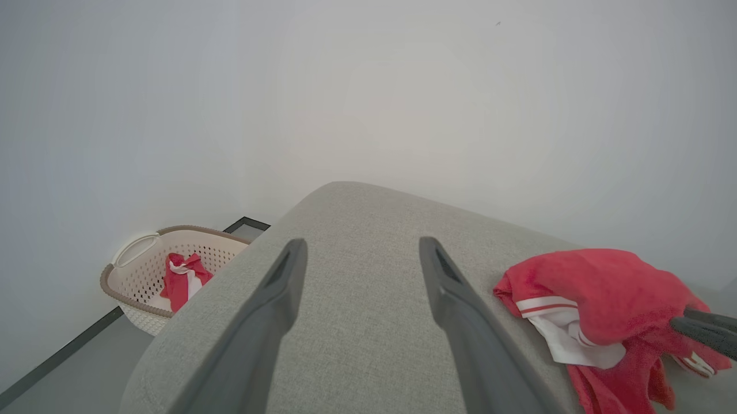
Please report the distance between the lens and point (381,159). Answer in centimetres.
About 71.4 centimetres.
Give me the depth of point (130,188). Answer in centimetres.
About 54.7 centimetres.
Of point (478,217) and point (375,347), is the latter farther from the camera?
No.
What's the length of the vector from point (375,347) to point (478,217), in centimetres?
About 29.6 centimetres.
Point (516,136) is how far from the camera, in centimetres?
About 61.7 centimetres.
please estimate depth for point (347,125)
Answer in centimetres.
About 69.5 centimetres.
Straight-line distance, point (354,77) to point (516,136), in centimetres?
About 38.4 centimetres.
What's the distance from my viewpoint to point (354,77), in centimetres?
About 63.8 centimetres.
